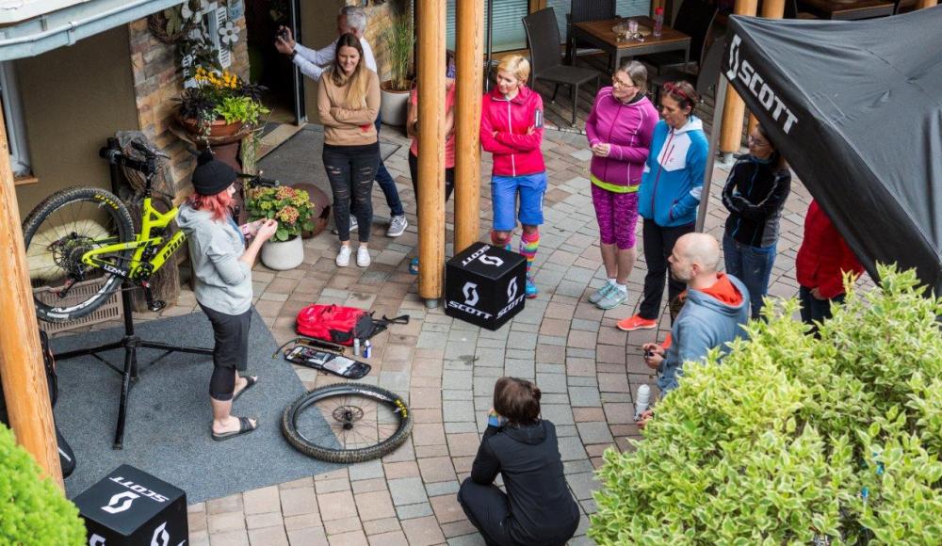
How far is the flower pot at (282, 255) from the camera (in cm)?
818.0
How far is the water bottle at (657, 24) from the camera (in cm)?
1146.1
